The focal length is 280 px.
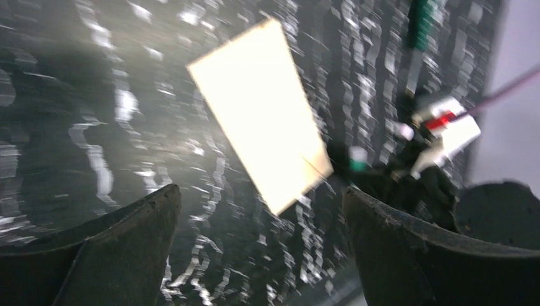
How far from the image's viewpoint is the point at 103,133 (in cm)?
24.7

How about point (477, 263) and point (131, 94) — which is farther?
point (131, 94)

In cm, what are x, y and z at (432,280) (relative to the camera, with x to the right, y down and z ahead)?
(4.3, 3.2, 6.9)

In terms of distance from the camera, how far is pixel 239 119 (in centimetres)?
31.0

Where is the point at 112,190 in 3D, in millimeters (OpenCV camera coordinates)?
(-148, 34, 265)

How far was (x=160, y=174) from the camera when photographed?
0.933 ft

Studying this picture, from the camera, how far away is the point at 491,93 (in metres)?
0.609

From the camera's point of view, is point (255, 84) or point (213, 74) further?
point (255, 84)

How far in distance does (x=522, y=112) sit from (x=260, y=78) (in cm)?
63.1

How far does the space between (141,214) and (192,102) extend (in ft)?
0.645

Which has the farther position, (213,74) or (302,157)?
(302,157)

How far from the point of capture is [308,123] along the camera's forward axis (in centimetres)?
36.2

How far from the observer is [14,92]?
209 millimetres

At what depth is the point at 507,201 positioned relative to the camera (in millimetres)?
207

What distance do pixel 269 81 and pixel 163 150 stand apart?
140 millimetres

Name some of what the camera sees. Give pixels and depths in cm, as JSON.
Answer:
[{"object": "envelope", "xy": [261, 134], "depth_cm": 33.0}]

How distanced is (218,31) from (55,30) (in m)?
0.134

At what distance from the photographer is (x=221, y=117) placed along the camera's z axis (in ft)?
0.982
